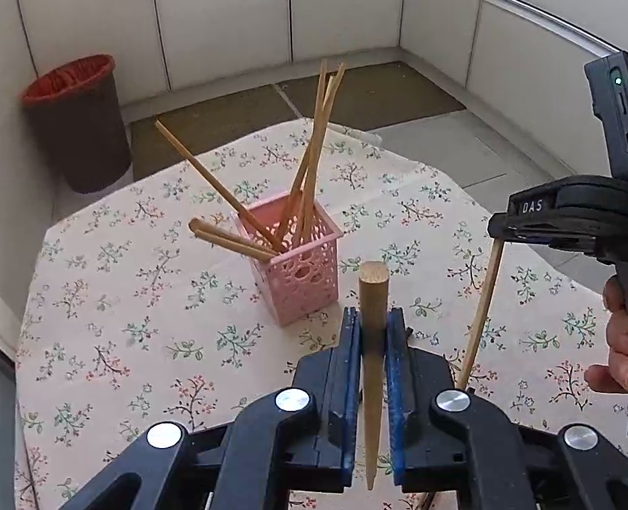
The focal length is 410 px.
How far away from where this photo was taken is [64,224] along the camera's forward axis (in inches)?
20.43

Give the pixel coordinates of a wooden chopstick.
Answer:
(372, 385)

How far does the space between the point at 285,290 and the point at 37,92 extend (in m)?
0.95

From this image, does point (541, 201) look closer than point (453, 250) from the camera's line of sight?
Yes

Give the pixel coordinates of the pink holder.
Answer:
(303,265)

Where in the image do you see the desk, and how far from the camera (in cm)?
[122, 331], 41.0 cm

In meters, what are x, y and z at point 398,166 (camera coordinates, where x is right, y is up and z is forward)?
(0.120, 0.128, 0.573)

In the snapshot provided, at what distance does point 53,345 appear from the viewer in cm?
39.7

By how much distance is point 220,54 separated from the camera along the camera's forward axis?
44.48 inches

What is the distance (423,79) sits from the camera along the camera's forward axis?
4.254 feet

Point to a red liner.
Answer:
[74, 78]

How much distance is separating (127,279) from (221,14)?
0.93 m

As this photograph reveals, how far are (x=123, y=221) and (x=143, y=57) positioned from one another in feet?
2.57

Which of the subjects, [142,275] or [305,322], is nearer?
[305,322]

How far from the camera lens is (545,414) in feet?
1.04

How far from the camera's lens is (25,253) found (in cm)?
73.0

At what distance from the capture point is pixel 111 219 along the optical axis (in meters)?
0.52

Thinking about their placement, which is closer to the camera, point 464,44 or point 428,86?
point 464,44

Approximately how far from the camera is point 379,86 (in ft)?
4.15

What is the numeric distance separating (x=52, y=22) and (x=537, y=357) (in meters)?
1.30

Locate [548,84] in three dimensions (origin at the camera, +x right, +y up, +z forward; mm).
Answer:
(540, 398, 786)
